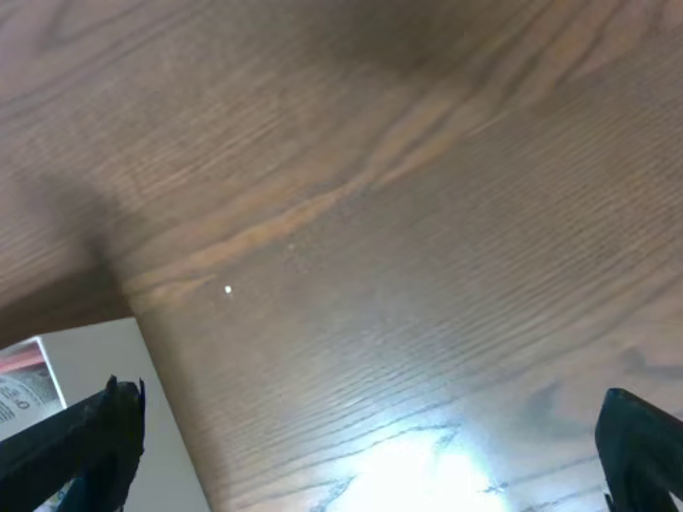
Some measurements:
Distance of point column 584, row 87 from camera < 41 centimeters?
yep
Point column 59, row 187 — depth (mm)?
That's 393 millimeters.
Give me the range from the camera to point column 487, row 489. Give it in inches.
12.6 inches.
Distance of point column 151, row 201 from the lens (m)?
Looks like 0.375 meters.
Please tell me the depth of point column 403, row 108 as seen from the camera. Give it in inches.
Approximately 13.1 inches.
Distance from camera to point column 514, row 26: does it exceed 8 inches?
yep
